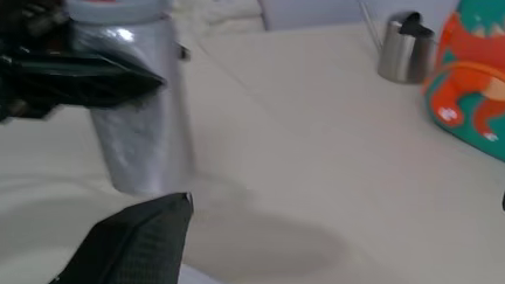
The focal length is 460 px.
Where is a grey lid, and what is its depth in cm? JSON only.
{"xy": [138, 1], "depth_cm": 23.6}
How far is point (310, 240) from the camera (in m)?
0.367
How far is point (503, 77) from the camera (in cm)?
49.1
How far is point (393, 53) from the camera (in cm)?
66.1
